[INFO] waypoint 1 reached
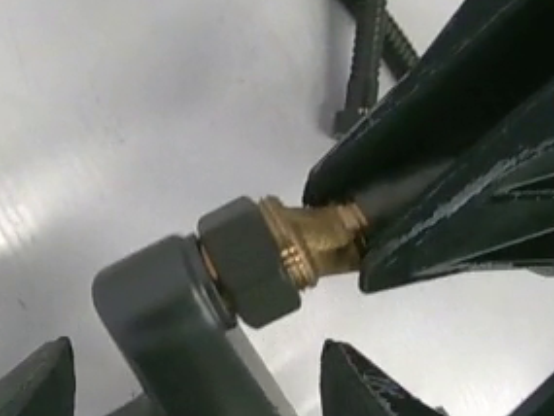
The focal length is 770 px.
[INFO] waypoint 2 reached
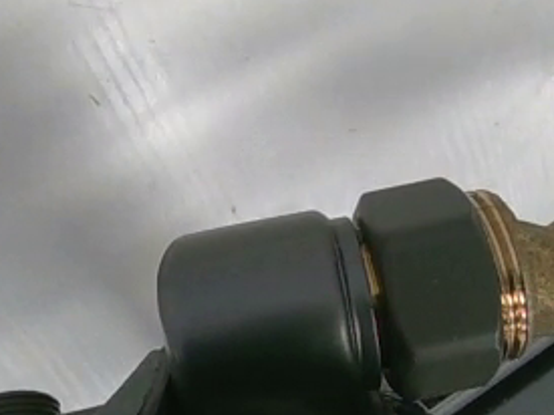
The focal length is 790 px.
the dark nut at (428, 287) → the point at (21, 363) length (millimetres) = 171
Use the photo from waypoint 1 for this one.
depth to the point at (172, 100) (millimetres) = 329
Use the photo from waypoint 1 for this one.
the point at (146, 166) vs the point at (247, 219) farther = point at (146, 166)
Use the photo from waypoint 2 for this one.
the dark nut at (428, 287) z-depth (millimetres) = 117
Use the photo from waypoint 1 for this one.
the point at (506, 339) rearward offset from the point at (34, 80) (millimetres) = 130
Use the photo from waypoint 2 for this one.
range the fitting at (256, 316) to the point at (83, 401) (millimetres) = 168
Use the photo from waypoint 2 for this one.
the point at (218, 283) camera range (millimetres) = 118
